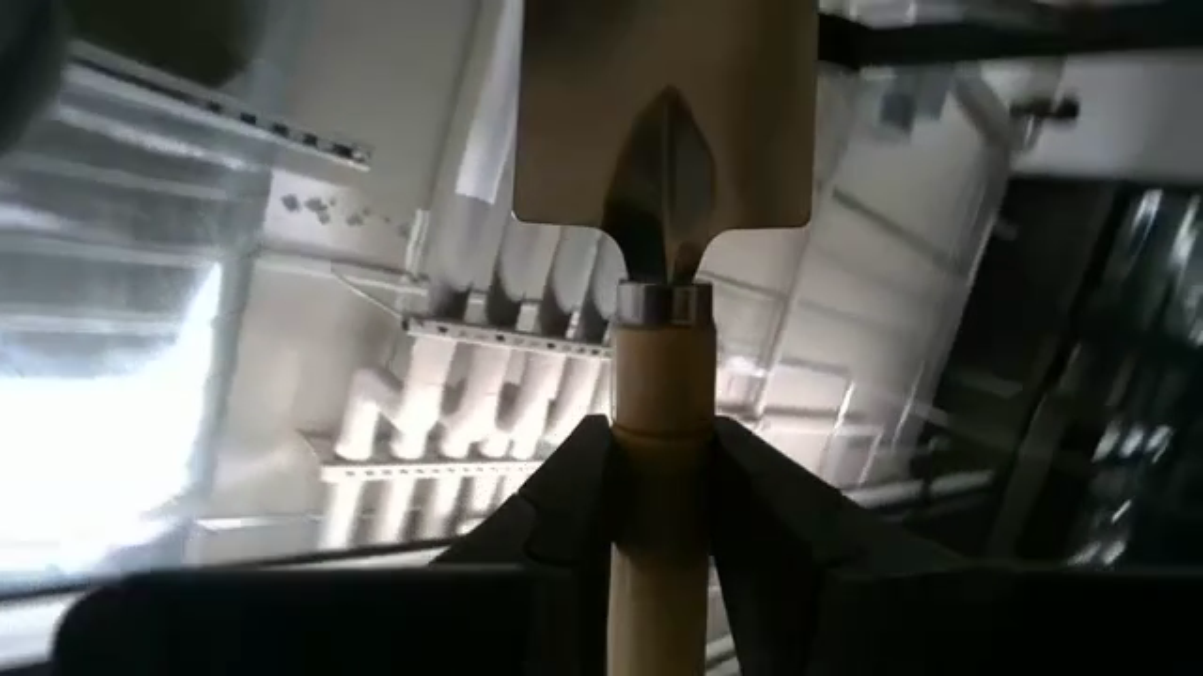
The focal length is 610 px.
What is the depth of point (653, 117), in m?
0.093
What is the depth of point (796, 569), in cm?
6.2
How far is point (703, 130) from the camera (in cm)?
9.4
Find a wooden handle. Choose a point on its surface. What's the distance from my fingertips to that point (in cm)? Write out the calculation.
Where the fingertips would meet: pixel (661, 450), depth ≈ 11.0 cm
Wooden handle: pixel (662, 355), depth ≈ 9.4 cm
Ahead = object depth - fingertip depth = 9.4 - 11.0 = -1.6 cm
Right of the fingertips ≈ -0.1 cm
Down from the fingertips ≈ -1.7 cm
Distance = sqrt(ahead^2 + right^2 + down^2) = sqrt((-1.6)^2 + (-0.1)^2 + (-1.7)^2) = 2.3 cm
